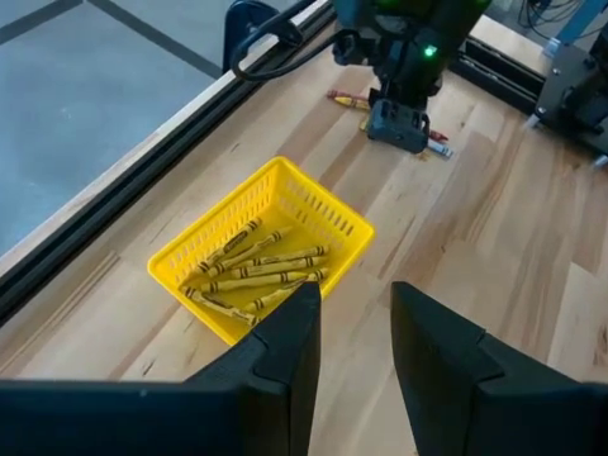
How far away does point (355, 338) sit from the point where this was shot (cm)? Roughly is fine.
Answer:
36cm
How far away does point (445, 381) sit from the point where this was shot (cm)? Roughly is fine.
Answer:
7cm
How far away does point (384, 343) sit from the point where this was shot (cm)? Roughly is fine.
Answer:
36cm
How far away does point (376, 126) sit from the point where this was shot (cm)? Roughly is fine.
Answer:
36cm
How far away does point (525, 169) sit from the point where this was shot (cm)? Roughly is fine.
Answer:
51cm
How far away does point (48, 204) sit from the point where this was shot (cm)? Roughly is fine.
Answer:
131cm
